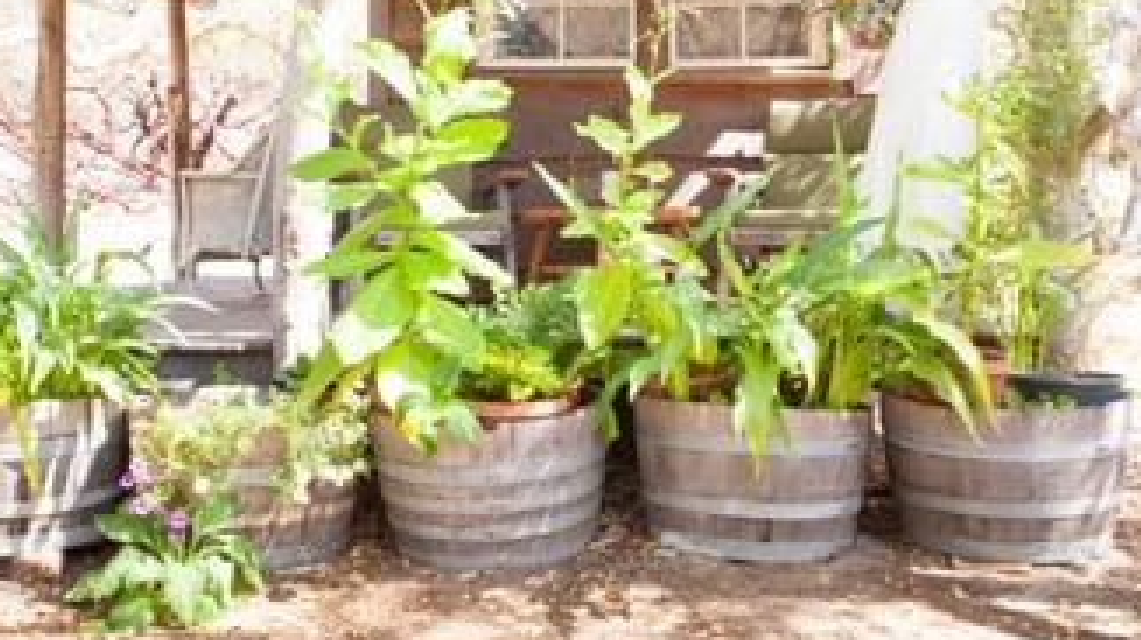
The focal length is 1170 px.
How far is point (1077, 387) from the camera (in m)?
3.361
